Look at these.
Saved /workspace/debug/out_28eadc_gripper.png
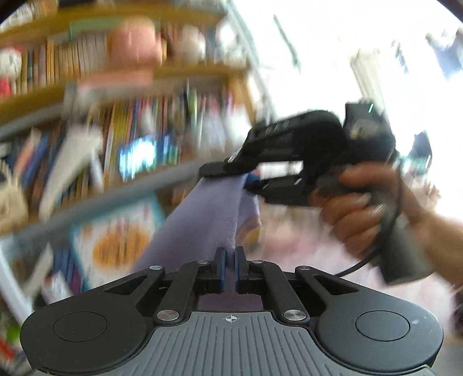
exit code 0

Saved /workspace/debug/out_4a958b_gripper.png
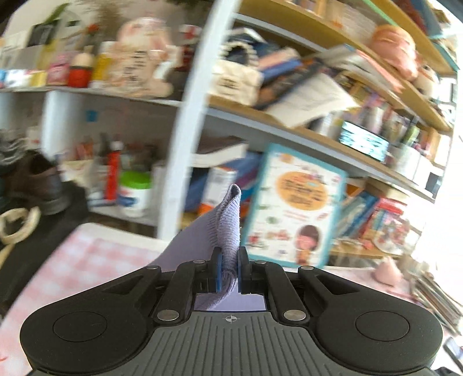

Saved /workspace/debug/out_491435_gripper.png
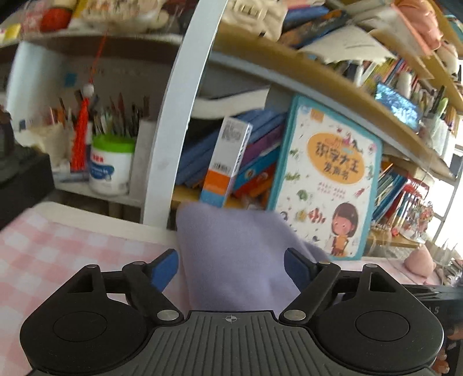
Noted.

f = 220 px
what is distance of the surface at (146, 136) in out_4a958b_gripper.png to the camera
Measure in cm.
It's 66.4 cm away.
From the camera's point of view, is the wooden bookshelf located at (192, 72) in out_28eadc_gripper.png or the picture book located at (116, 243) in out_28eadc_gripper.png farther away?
Probably the wooden bookshelf.
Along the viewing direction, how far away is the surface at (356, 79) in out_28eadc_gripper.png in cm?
Somewhere near 231.3 cm.
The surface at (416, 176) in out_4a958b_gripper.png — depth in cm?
51.5 cm.
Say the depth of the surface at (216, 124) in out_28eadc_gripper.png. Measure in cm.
Looks like 59.9 cm.
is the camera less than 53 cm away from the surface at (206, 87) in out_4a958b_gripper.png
yes
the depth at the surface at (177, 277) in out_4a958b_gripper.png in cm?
8.4 cm or so.
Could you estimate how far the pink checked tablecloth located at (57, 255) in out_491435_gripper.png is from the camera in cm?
18.6 cm, roughly.
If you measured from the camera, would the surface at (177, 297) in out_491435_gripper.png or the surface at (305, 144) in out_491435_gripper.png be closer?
The surface at (177, 297) in out_491435_gripper.png is closer to the camera.
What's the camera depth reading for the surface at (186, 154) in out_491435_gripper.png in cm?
About 38.2 cm.
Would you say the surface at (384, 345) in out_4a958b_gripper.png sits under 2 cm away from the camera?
no
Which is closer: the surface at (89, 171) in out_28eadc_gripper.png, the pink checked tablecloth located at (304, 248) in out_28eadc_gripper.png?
Going with the surface at (89, 171) in out_28eadc_gripper.png.
